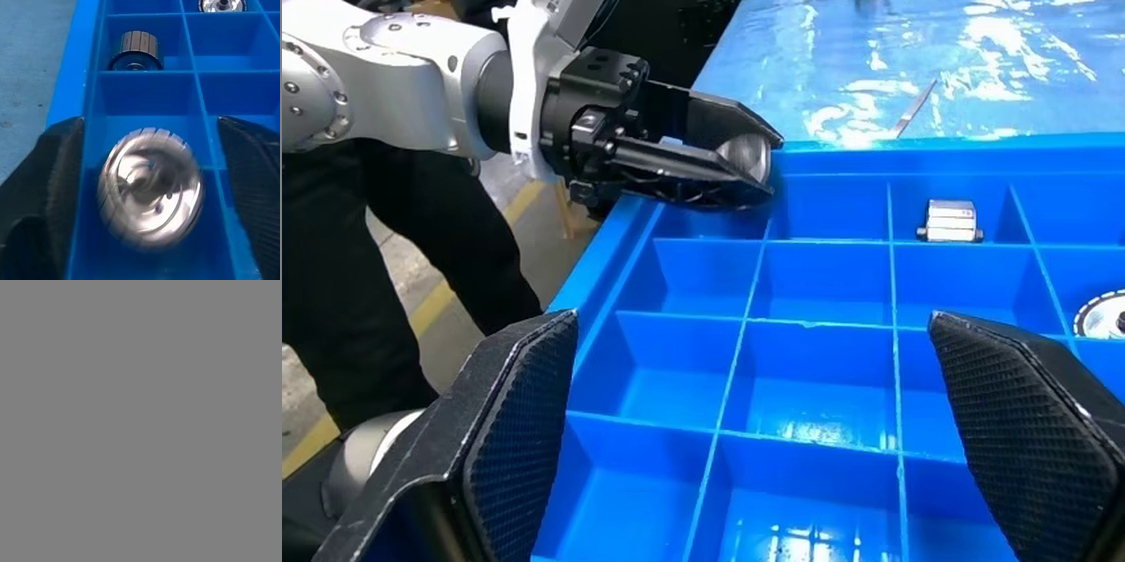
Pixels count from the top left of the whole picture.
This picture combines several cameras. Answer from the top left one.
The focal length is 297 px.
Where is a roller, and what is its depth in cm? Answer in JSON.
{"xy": [151, 188], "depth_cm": 11.2}
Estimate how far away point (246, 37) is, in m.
0.205
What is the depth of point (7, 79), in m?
0.221
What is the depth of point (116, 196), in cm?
10.9
